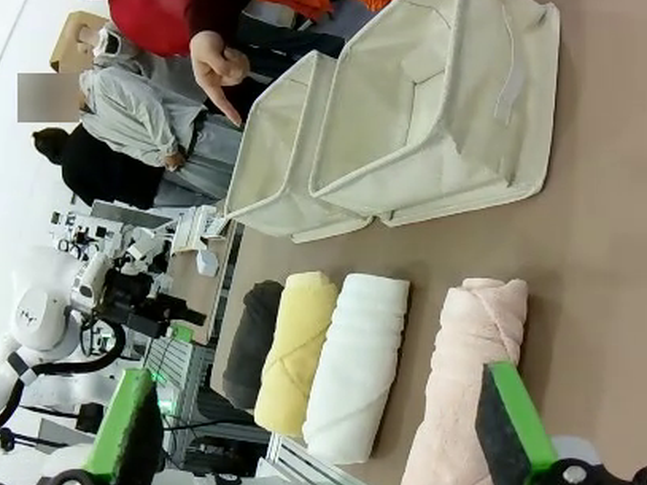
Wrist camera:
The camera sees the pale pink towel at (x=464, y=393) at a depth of 0.44 m.
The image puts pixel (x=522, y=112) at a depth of 0.51 m.
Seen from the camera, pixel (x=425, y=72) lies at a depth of 0.73 m.
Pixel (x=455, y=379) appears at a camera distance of 0.45 m.
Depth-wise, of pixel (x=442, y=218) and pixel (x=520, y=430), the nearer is pixel (x=520, y=430).
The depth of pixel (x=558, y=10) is 0.54 m.
